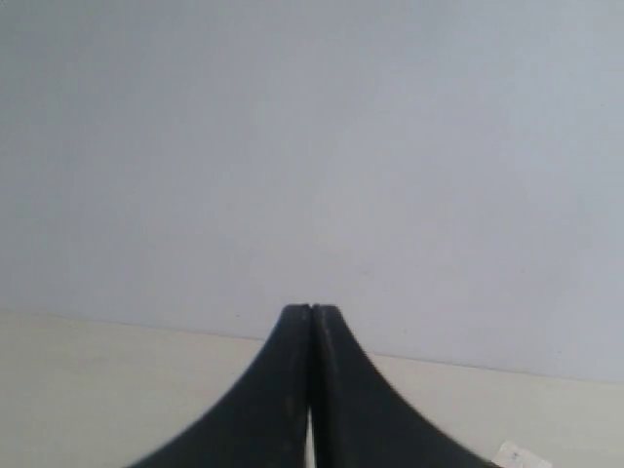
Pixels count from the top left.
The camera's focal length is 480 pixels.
Of the two, the spot at pixel (622, 214) and the small white scrap seen at (515, 454), the farther is the spot at pixel (622, 214).
Of the two, the spot at pixel (135, 16) and the spot at pixel (445, 451), the farther is the spot at pixel (135, 16).
Of the two, the spot at pixel (244, 405) and the spot at pixel (155, 71), the farther is the spot at pixel (155, 71).
From the viewpoint of this photo, the spot at pixel (452, 187) is 66.6 cm away.
